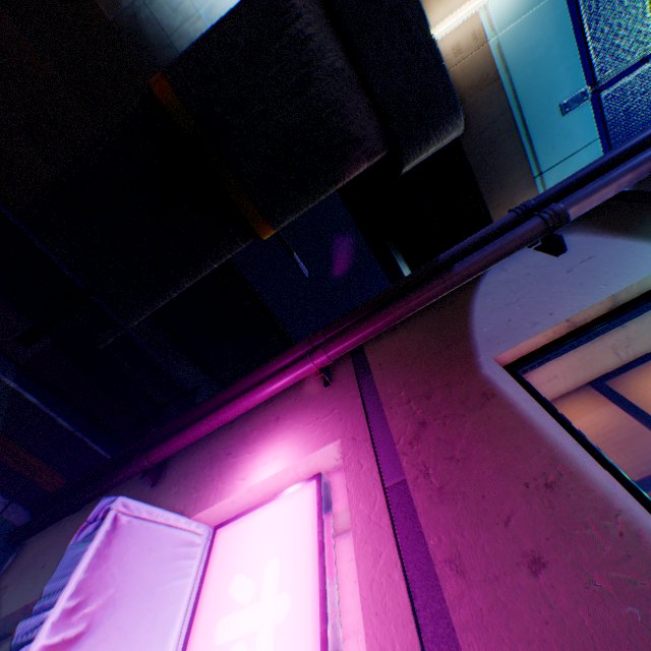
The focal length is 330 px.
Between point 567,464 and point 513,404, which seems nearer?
point 567,464

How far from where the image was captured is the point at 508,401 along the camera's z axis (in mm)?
2109

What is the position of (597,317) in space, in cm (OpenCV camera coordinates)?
(197, -6, 236)

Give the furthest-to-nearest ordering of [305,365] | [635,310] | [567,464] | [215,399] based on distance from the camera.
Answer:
[215,399]
[305,365]
[635,310]
[567,464]

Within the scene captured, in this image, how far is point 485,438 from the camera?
1994 millimetres

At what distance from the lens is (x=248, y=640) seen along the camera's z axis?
6.37 feet

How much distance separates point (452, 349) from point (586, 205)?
175cm

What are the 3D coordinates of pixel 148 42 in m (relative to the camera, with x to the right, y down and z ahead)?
(-6.95, -11.10, 12.75)

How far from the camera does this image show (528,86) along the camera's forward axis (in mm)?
6480

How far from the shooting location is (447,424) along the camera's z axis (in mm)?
2234

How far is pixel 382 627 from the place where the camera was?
1546 mm

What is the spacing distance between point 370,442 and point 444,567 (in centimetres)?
97

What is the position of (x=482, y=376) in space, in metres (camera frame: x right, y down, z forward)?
(1.15, 0.38, 2.38)

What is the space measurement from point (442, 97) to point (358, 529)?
268 inches

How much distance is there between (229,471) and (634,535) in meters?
3.03

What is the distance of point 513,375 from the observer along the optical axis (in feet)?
7.82

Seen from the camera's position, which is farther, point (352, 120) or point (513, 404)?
point (352, 120)

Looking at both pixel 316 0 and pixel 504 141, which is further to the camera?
pixel 504 141

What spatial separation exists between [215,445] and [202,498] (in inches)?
30.2

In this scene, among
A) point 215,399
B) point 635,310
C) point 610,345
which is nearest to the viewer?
point 635,310

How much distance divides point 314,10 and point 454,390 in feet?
21.0

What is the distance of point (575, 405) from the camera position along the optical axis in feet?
8.17

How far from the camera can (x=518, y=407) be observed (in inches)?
80.1
